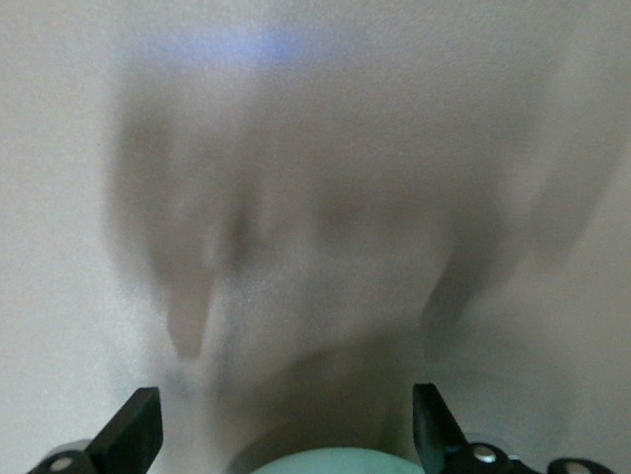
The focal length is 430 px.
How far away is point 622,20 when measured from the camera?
11.8cm

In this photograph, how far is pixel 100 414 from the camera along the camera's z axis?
170 mm

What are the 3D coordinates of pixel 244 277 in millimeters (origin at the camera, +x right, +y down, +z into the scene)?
(-24, 14, 147)

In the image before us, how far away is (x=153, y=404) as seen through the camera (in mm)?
142

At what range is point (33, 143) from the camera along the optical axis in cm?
12.5

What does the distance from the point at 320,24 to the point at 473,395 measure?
0.493 ft

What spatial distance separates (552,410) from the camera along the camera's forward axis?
18.1cm

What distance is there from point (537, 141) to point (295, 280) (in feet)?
0.295

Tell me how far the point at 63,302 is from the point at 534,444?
0.201 m

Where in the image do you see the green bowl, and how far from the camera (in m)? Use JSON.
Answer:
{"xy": [326, 471], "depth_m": 0.161}

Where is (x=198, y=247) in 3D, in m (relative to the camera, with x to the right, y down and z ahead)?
(-0.039, 0.003, 0.142)

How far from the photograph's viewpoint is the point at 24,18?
111mm

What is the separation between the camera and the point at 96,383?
6.43 inches

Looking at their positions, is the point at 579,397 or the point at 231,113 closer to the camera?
the point at 231,113

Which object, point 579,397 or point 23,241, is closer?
point 23,241

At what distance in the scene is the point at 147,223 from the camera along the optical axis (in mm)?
137

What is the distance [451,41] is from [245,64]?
0.190ft

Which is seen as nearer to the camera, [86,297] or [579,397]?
[86,297]
